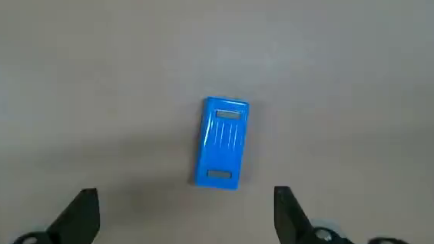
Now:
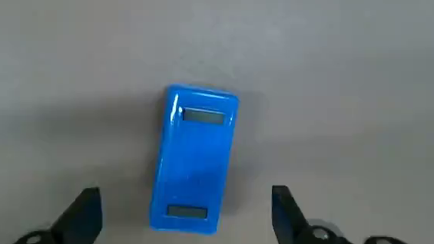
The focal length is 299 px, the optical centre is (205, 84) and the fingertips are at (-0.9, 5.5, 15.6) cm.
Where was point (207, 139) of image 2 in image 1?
[230, 129]
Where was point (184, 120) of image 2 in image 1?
[216, 117]
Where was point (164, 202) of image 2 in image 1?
[205, 168]
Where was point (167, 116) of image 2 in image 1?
[205, 116]
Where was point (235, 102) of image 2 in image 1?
[247, 106]
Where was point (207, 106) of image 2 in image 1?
[230, 108]
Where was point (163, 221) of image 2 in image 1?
[204, 180]
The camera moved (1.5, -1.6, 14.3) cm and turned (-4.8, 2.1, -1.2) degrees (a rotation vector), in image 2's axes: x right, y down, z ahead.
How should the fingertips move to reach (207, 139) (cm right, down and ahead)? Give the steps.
Same point in image 1: (230, 129)
Lens distortion: small
With the camera's turn undone = (230, 129) rotated by (4.8, -2.1, 1.2) degrees = (218, 104)
Shift in y = 104 - 139 = -35 px
Pixels from centre = 104 - 84 = 20 px
Depth = (focal length · move down - pixels from centre · move ahead) / shift = (299 · (-1.6) - 20 · 14.3) / (-35) = (-478.4 - 286) / (-35) = -764.4 / (-35) = 21.8 cm
Right of the camera = (x - centre x) · depth / focal length = (207 - 205) · 21.8 / 299 = 0.1 cm
Down from the camera = (y - centre y) · depth / focal length = (139 - 84) · 21.8 / 299 = 4.0 cm
Offset = (right, down, depth) - fingertips = (0.1, 4.0, 21.8) - (-0.9, 5.5, 15.6) = (1.0, -1.5, 6.2) cm
Is that point where the fingertips would close? no
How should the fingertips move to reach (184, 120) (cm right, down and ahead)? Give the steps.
Same point in image 1: (216, 117)
Lens distortion: small
With the camera's turn undone = (216, 117) rotated by (4.8, -2.1, 1.2) degrees = (205, 92)
Shift in y = 92 - 120 = -28 px
Pixels from centre = 92 - 84 = 8 px
Depth = (focal length · move down - pixels from centre · move ahead) / shift = (299 · (-1.6) - 8 · 14.3) / (-28) = (-478.4 - 114.4) / (-28) = -592.8 / (-28) = 21.2 cm
Right of the camera = (x - centre x) · depth / focal length = (184 - 205) · 21.2 / 299 = -1.5 cm
Down from the camera = (y - centre y) · depth / focal length = (120 - 84) · 21.2 / 299 = 2.6 cm
Offset = (right, down, depth) - fingertips = (-1.5, 2.6, 21.2) - (-0.9, 5.5, 15.6) = (-0.6, -2.9, 5.6) cm
Is that point where the fingertips would close? no
